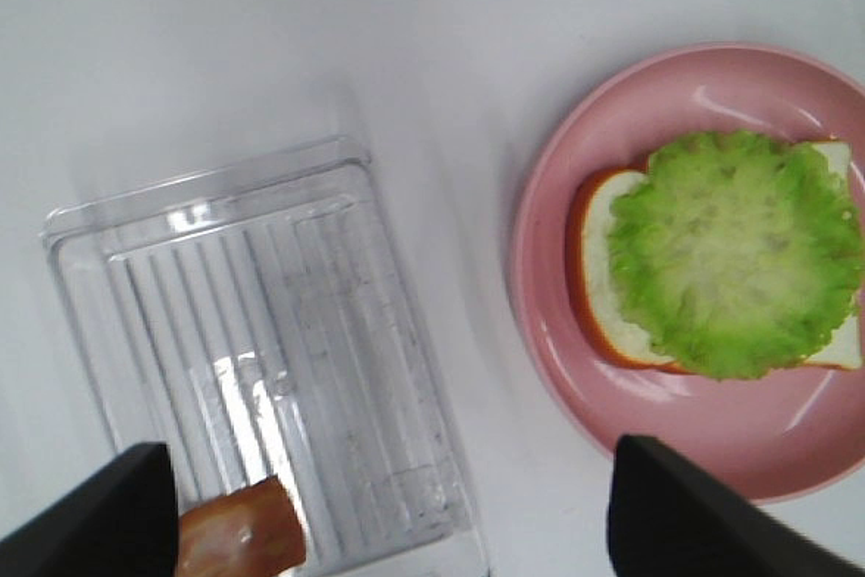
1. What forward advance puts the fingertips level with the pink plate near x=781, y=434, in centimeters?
Close to 20.4 cm.
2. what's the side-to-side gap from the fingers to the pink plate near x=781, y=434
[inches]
Roughly 7.5 in right for the pink plate near x=781, y=434.
